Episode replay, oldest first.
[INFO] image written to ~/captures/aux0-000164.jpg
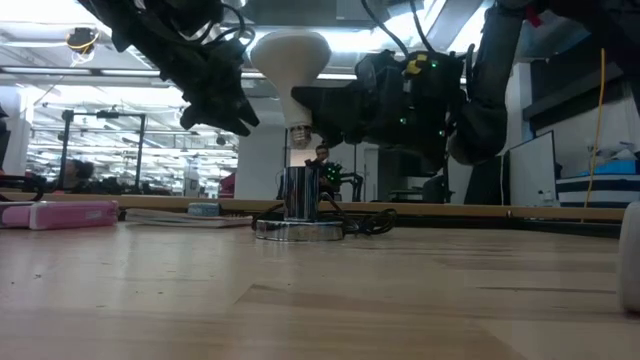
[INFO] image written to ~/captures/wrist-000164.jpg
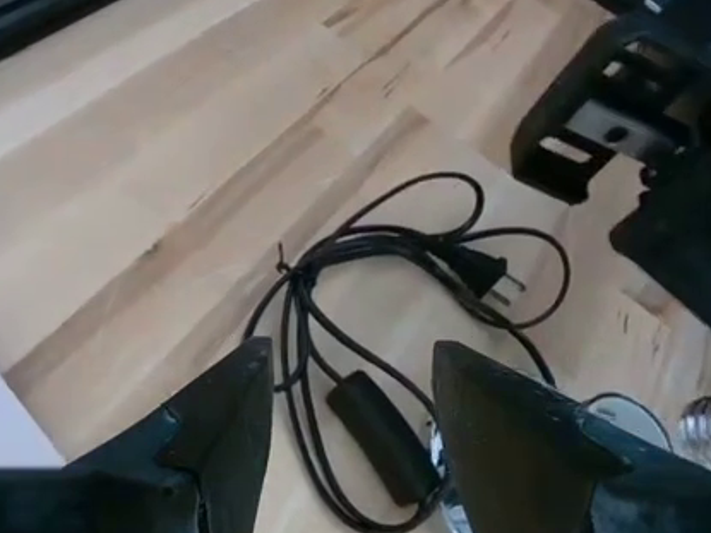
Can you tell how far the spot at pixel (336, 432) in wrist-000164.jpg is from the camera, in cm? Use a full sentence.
In camera coordinates, the spot at pixel (336, 432) in wrist-000164.jpg has a depth of 26 centimetres.
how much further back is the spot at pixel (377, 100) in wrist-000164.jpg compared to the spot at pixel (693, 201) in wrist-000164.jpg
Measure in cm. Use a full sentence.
The spot at pixel (377, 100) in wrist-000164.jpg is more remote from the camera than the spot at pixel (693, 201) in wrist-000164.jpg by 20 centimetres.
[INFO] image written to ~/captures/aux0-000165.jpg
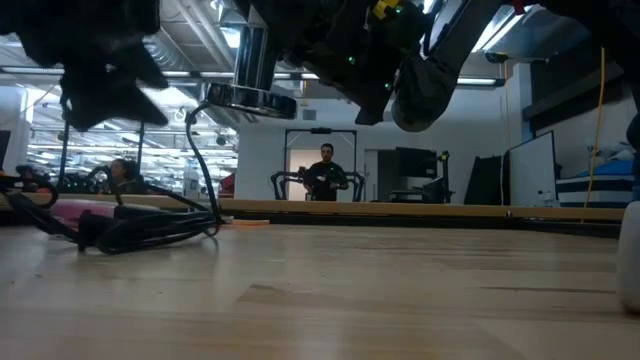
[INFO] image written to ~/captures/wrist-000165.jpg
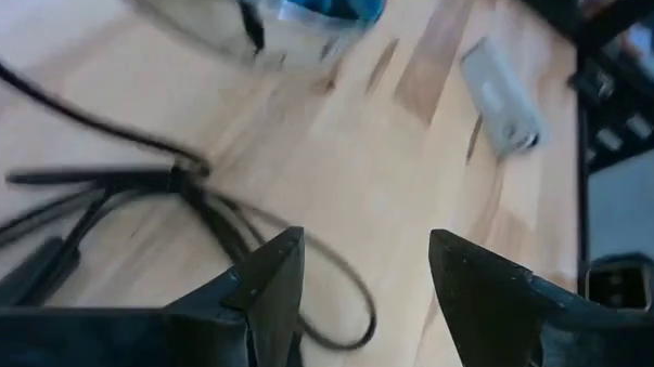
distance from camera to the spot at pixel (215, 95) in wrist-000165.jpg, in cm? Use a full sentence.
The spot at pixel (215, 95) in wrist-000165.jpg appears at a camera distance of 23 centimetres.
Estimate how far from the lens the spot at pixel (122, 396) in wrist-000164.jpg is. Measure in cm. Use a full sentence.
From where the picture was taken, the spot at pixel (122, 396) in wrist-000164.jpg is about 23 centimetres away.
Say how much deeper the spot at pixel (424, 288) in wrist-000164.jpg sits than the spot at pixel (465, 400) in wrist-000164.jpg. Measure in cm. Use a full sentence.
The difference in camera distance, the spot at pixel (424, 288) in wrist-000164.jpg minus the spot at pixel (465, 400) in wrist-000164.jpg, is 23 centimetres.
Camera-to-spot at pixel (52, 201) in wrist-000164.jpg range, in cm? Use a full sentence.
From where the picture was taken, the spot at pixel (52, 201) in wrist-000164.jpg is about 26 centimetres away.
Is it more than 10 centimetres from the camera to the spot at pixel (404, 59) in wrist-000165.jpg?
Yes.
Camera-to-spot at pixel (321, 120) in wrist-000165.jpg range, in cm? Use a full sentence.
The distance between the camera and the spot at pixel (321, 120) in wrist-000165.jpg comes out to 26 centimetres.
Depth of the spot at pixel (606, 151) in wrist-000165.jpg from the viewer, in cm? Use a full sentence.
The range from the camera to the spot at pixel (606, 151) in wrist-000165.jpg is 61 centimetres.
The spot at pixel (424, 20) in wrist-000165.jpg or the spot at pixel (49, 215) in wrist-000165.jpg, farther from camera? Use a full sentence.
Between the spot at pixel (424, 20) in wrist-000165.jpg and the spot at pixel (49, 215) in wrist-000165.jpg, the more distant from the lens is the spot at pixel (424, 20) in wrist-000165.jpg.
